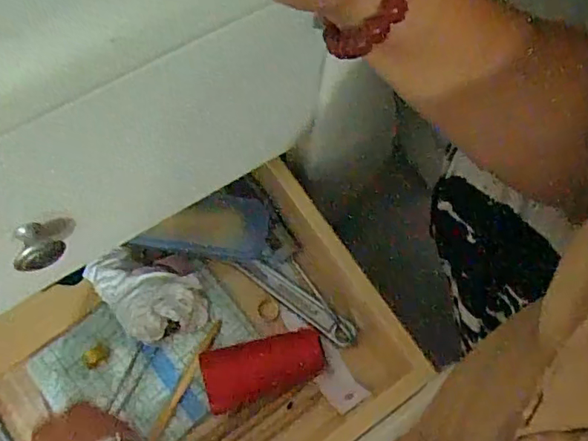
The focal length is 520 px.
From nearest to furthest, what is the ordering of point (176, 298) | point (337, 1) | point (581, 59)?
point (337, 1) < point (581, 59) < point (176, 298)

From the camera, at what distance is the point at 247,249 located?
18.61 inches

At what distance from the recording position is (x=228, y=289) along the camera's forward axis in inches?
18.60

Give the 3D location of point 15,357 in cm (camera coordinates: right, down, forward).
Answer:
(-23.9, 11.7, 44.6)

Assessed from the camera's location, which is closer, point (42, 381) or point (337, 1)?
point (337, 1)

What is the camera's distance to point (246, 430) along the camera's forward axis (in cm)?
43.7

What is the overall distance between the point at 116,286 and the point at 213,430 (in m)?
0.145

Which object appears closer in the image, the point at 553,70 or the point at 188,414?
the point at 553,70

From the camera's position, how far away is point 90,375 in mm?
442

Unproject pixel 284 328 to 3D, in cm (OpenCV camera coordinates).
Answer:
(-0.8, 9.8, 47.1)

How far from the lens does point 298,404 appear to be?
44.5cm

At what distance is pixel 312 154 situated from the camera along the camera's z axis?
397 millimetres

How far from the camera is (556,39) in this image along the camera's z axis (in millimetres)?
224

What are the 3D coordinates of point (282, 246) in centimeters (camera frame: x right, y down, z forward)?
(-1.0, 2.3, 47.4)

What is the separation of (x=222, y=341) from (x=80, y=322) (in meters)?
0.125

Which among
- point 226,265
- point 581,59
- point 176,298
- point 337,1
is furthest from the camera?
point 226,265

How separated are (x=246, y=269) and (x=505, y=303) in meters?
0.221

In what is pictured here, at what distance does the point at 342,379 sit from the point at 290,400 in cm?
4.8

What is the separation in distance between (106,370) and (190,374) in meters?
0.071

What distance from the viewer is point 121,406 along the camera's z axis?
436mm

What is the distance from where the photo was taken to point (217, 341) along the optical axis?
0.462 metres

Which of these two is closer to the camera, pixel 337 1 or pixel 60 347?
pixel 337 1
